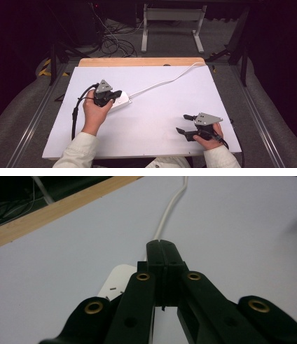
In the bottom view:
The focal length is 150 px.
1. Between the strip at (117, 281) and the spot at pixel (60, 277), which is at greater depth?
the spot at pixel (60, 277)
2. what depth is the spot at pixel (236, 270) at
23.4 cm
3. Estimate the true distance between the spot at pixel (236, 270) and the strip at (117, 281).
18.1 cm
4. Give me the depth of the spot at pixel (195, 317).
6.6 cm
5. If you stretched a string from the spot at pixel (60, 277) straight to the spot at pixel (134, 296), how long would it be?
21.7 cm
